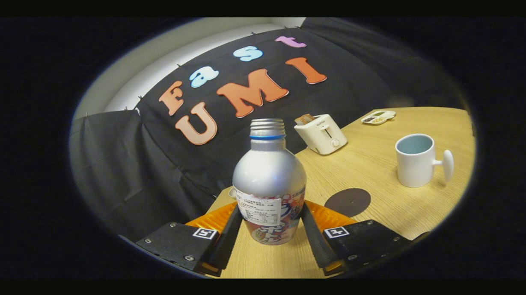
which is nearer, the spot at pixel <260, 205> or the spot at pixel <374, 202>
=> the spot at pixel <260, 205>
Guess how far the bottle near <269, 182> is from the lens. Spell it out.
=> ninety-two millimetres
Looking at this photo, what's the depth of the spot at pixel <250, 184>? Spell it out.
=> ninety-five millimetres
